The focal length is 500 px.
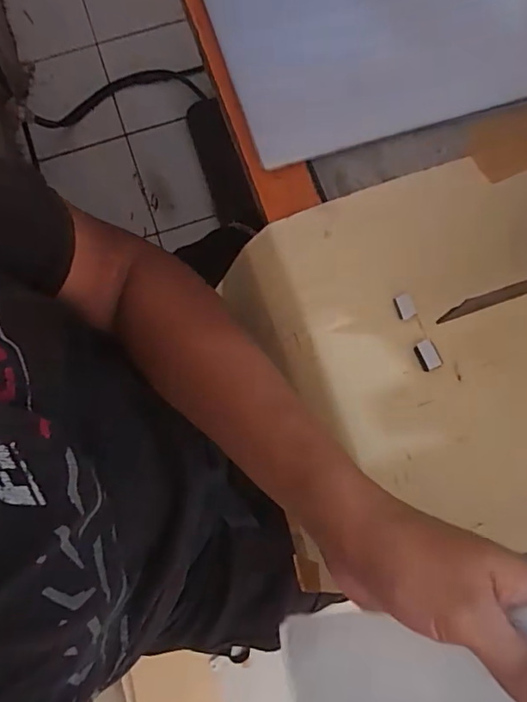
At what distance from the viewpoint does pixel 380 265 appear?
1.365 ft

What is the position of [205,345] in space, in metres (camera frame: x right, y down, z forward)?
(-0.041, -0.004, 0.358)

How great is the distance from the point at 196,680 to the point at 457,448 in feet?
3.272

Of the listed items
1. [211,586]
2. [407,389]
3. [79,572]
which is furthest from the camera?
[211,586]

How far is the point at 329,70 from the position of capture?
1.527ft

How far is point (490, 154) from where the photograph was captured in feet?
1.450

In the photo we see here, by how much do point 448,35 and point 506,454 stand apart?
14.49 inches

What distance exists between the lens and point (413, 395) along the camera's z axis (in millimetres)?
390

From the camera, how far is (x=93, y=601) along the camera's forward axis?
0.959 feet

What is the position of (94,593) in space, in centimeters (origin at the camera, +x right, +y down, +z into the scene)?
(-10.0, 14.3, 29.5)

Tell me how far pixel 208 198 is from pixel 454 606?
1.275 m

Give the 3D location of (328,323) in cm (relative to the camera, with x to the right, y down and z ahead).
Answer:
(5.2, -2.2, 40.6)

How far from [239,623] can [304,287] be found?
0.330 meters

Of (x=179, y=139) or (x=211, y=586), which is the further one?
(x=179, y=139)

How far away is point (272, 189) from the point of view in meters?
0.430

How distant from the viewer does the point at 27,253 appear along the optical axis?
0.295m

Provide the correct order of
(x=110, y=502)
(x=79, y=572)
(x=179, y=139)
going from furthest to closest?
(x=179, y=139)
(x=110, y=502)
(x=79, y=572)

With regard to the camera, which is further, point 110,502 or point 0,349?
point 110,502

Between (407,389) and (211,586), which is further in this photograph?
(211,586)

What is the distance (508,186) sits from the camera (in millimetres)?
437

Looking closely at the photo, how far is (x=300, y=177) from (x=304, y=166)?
0.036 ft

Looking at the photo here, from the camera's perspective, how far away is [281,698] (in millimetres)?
1082

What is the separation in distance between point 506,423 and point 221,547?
0.898 feet
